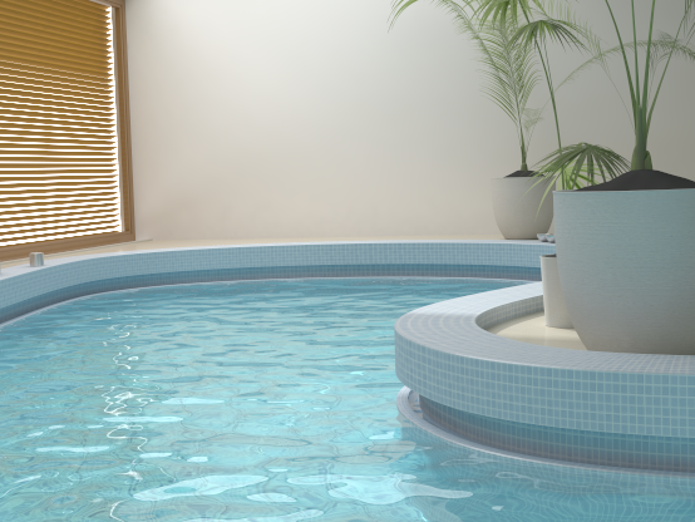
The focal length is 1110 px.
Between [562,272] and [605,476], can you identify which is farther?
[562,272]

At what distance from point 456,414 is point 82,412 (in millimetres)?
1652

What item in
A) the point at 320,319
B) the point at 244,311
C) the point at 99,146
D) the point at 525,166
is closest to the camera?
the point at 320,319

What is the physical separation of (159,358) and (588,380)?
123 inches

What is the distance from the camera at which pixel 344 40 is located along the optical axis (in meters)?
13.0

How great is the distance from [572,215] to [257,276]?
6851mm

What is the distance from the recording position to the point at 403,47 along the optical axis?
42.1 ft

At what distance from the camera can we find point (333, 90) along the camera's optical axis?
1307cm

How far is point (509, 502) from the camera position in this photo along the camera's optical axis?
3.39 metres

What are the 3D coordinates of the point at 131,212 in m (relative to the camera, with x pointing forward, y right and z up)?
(13.70, -2.70, 0.60)

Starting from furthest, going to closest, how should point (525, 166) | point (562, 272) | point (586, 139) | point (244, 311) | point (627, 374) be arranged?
point (586, 139) > point (525, 166) > point (244, 311) > point (562, 272) > point (627, 374)

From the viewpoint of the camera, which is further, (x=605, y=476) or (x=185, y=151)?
(x=185, y=151)

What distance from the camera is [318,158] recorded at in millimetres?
13182

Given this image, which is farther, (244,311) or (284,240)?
(284,240)

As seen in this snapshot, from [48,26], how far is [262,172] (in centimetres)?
302

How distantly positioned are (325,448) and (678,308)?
1.36 meters

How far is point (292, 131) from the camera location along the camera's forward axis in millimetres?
13222

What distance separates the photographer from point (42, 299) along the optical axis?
353 inches

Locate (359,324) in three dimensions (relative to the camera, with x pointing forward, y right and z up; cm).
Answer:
(743, 8, -42)

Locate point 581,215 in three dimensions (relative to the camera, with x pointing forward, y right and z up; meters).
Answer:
(4.17, 0.86, 0.17)

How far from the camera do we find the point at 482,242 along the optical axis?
10216mm

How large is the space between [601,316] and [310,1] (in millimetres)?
9523

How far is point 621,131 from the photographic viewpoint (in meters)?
12.4
